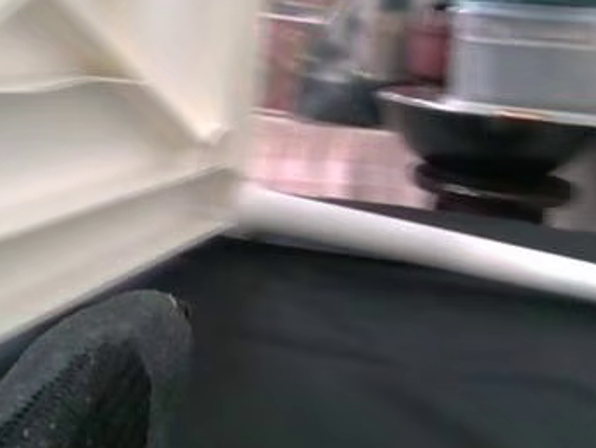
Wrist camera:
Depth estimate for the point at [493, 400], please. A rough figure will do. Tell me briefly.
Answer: Measured from the camera, the point at [493, 400] is 14 inches away.
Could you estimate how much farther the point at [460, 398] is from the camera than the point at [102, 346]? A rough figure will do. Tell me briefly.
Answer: The point at [460, 398] sits deeper in the scene than the point at [102, 346], by 11 inches.
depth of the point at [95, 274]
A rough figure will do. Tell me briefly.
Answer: The camera sees the point at [95, 274] at a depth of 16 inches.
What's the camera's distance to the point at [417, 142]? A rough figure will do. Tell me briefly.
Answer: The depth of the point at [417, 142] is 41 inches.
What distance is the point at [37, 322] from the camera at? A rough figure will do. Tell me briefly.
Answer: The point at [37, 322] sits 14 inches from the camera.
